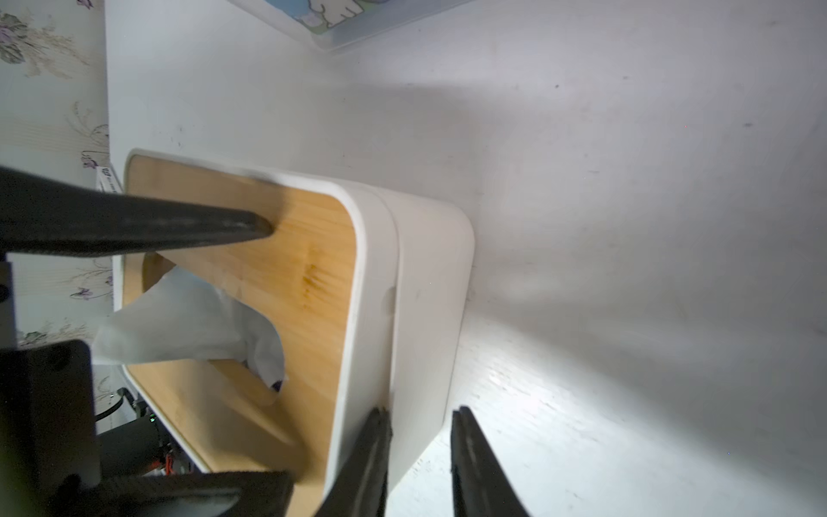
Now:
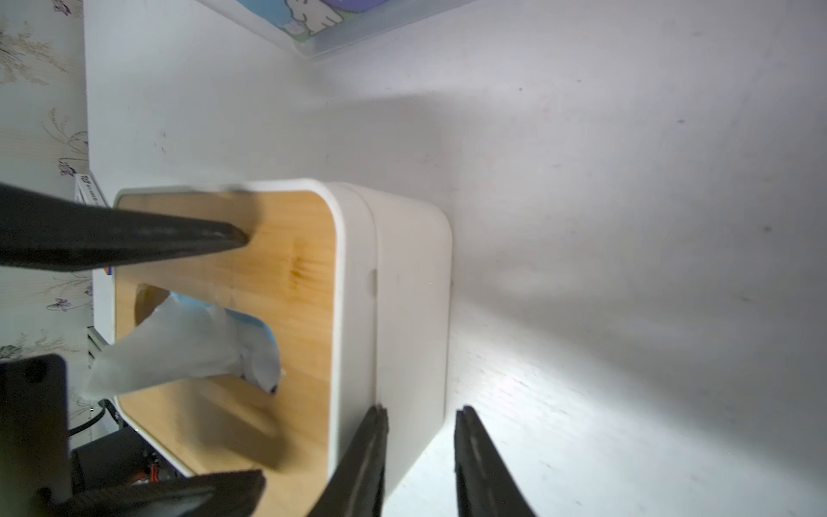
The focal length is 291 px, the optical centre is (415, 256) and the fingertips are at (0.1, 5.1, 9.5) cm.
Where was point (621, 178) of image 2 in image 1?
[671, 185]
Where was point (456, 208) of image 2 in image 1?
[481, 213]
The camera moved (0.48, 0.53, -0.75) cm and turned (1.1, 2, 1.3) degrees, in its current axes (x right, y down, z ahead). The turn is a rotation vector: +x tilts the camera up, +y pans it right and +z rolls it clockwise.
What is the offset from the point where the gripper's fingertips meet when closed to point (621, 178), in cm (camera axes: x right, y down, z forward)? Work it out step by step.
Match in image 1: (671, 185)
Lens distortion: small
Corrected for the turn = (671, 185) rotated by (-1.1, -2, -1.3) degrees = (651, 187)
Disparity in x = 651 − 621 = 30 px
Pixels from centre = 651 − 415 = 236 px
Depth = (focal length × move right − pixels from centre × move ahead) ÷ disparity = (291 × 0.48 − 236 × (-0.75)) ÷ 30 = (139.68 − (-177)) ÷ 30 = 316.68 ÷ 30 = 10.6 cm
Right of the camera = (x − centre x) × depth ÷ focal length = (621 − 415) × 10.6 ÷ 291 = 7.5 cm
Down from the camera = (y − centre y) × depth ÷ focal length = (178 − 256) × 10.6 ÷ 291 = -2.8 cm
Offset = (right, down, depth) − fingertips = (7.5, -2.8, 10.6) − (0.1, 5.1, 9.5) = (7.4, -7.9, 1.1) cm
Would the fingertips close on that exact spot? no
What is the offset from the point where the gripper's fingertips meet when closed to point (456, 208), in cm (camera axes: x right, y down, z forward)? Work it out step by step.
Match in image 1: (481, 213)
Lens distortion: small
Corrected for the turn = (481, 213) rotated by (-1.1, -2, -1.3) degrees = (469, 218)
Disparity in x = 469 − 456 = 13 px
Pixels from centre = 469 − 415 = 54 px
Depth = (focal length × move right − pixels from centre × move ahead) ÷ disparity = (291 × 0.48 − 54 × (-0.75)) ÷ 13 = (139.68 − (-40.5)) ÷ 13 = 180.18 ÷ 13 = 13.9 cm
Right of the camera = (x − centre x) × depth ÷ focal length = (456 − 415) × 13.9 ÷ 291 = 2.0 cm
Down from the camera = (y − centre y) × depth ÷ focal length = (208 − 256) × 13.9 ÷ 291 = -2.3 cm
Offset = (right, down, depth) − fingertips = (2.0, -2.3, 13.9) − (0.1, 5.1, 9.5) = (1.9, -7.4, 4.4) cm
Would the fingertips close on that exact spot? no
